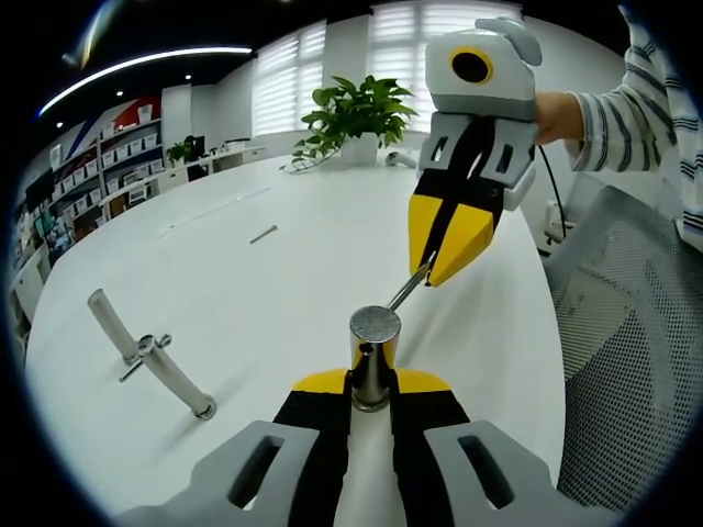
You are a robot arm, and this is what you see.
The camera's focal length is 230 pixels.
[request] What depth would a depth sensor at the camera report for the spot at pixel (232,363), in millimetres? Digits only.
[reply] 131
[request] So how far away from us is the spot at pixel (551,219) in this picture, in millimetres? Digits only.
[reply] 1382
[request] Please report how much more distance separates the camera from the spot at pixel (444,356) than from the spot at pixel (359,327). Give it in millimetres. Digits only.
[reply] 62
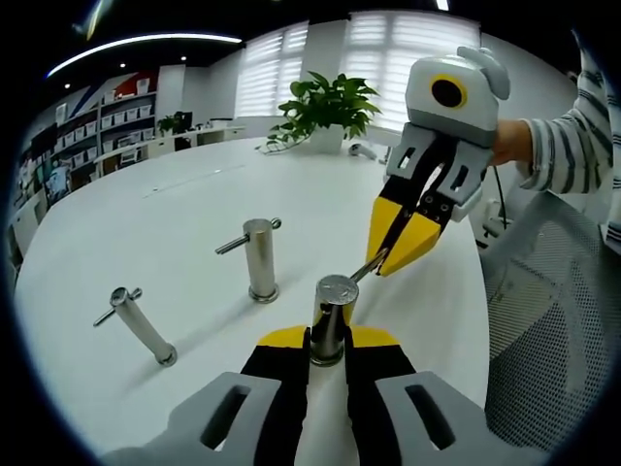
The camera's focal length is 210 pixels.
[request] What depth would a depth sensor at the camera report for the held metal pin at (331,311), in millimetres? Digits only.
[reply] 90
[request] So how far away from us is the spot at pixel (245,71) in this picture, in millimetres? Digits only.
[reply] 2865
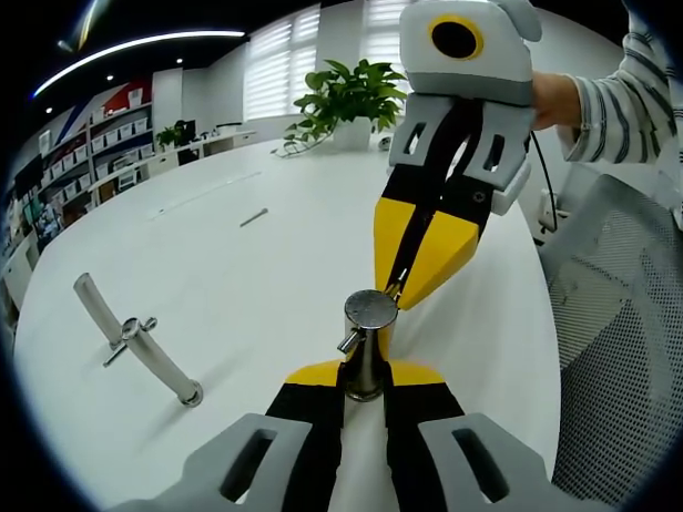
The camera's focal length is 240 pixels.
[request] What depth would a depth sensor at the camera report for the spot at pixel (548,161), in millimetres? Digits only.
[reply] 1429
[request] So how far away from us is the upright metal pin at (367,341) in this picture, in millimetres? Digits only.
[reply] 82
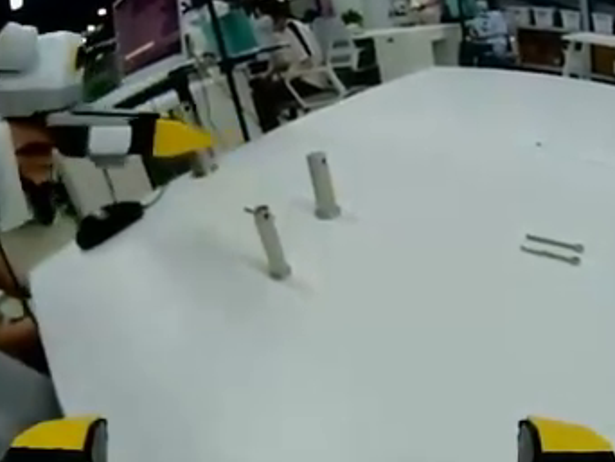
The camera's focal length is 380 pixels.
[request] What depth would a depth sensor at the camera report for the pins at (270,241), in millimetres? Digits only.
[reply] 299
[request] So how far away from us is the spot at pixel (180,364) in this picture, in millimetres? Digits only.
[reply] 251
